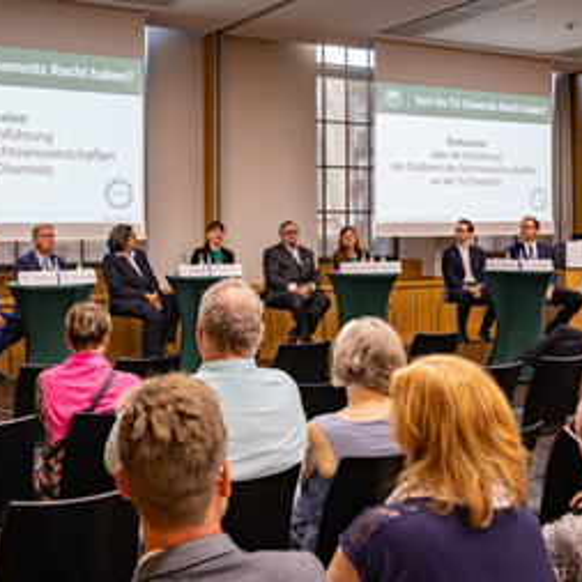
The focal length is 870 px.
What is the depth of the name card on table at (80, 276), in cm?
622.3
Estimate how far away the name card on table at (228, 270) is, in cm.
711.1
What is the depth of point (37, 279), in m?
6.121
